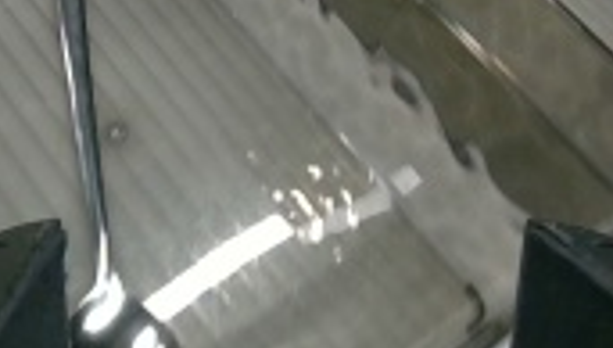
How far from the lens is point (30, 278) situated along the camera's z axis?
8.3 centimetres

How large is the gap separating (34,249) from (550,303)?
0.061 metres

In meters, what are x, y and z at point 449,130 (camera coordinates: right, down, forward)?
(0.046, -0.014, 0.259)

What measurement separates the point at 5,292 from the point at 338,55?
21.5cm

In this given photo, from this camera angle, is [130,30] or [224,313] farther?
[130,30]

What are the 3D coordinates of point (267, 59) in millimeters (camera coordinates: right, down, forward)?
(-16, -45, 311)

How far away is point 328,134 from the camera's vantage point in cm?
30.0

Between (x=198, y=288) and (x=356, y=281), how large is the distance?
56mm

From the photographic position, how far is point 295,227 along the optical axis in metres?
0.274

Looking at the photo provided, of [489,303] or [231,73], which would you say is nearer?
[489,303]

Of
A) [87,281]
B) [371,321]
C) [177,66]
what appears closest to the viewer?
[87,281]

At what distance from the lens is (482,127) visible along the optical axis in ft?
0.813

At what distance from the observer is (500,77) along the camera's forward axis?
23.5 centimetres

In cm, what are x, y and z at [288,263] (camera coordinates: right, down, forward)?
(-0.7, 3.1, 26.5)

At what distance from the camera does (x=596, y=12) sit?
0.391m

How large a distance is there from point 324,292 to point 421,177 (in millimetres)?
53

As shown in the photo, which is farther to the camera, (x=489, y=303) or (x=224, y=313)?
(x=489, y=303)

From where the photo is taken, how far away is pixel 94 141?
26.5 cm

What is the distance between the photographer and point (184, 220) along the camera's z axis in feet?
0.856

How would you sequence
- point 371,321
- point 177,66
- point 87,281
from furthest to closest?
1. point 177,66
2. point 371,321
3. point 87,281

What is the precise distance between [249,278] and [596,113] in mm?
127

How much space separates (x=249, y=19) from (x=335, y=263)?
106mm

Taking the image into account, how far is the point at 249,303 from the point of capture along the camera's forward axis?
25.2cm
